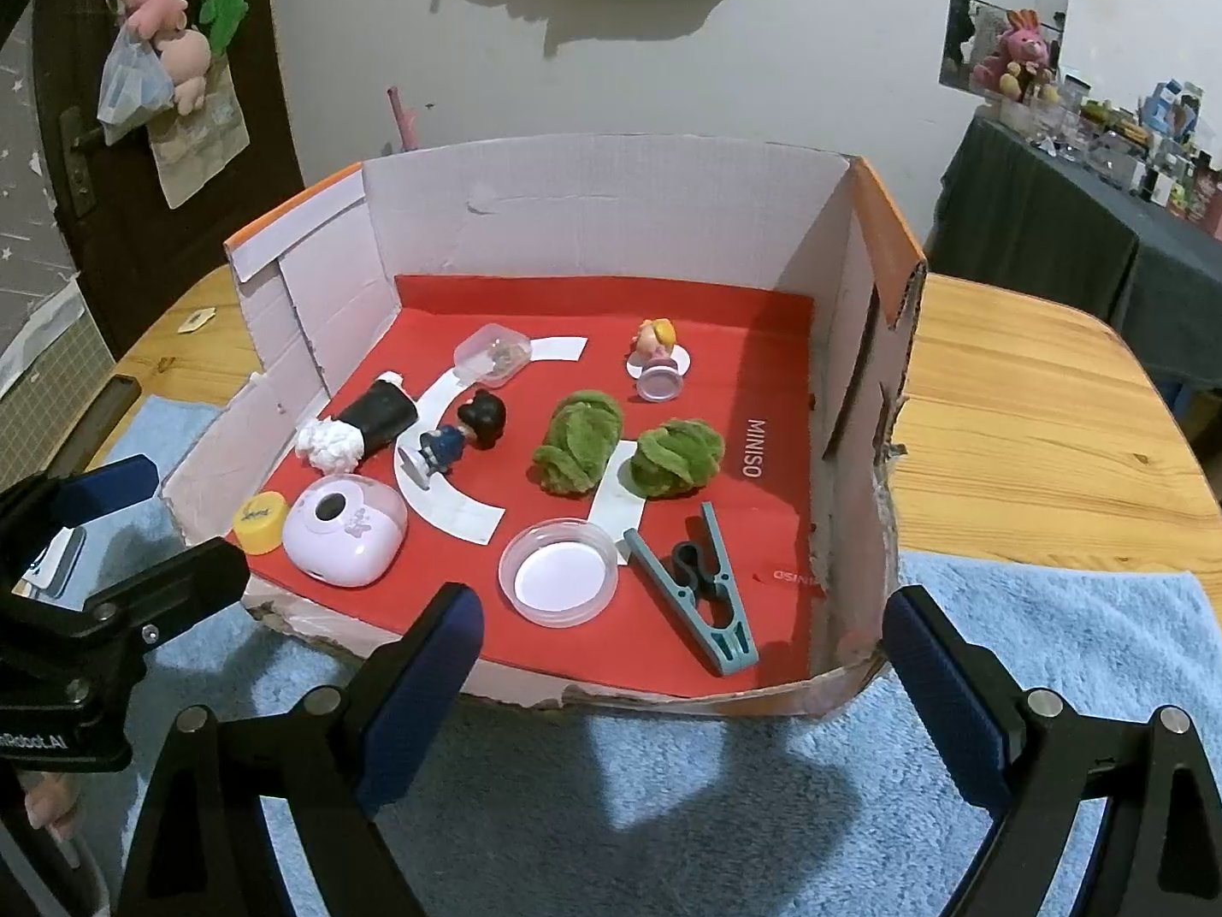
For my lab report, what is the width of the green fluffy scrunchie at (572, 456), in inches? 1 inch.
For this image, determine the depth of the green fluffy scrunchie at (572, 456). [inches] 7 inches.
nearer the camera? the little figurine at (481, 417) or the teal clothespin The teal clothespin.
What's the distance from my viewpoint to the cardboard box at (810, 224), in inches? 8 inches.
